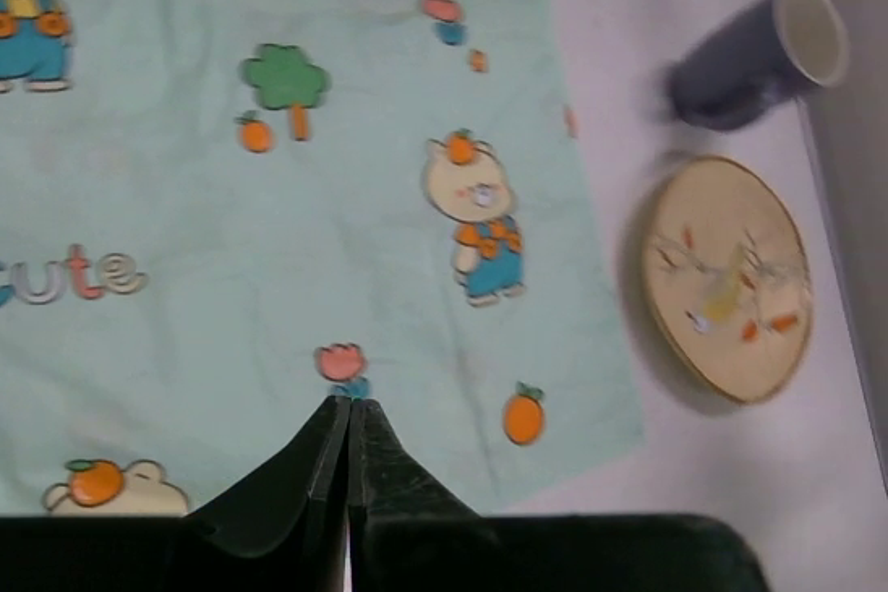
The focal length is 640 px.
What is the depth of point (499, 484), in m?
0.41
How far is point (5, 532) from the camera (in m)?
0.03
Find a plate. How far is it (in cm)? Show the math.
Location: (728, 286)
Edge pixels: (676, 174), (782, 386)
Apparent size = sqrt((782 - 676)^2 + (386 - 174)^2) = 237 px
True size ≈ 19.6 cm
Distance = focal length * true size / apparent size = 640 * 19.6 / 237 = 52.9 cm
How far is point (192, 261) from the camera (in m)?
0.34
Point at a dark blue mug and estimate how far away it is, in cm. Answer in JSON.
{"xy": [781, 51], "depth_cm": 44.4}
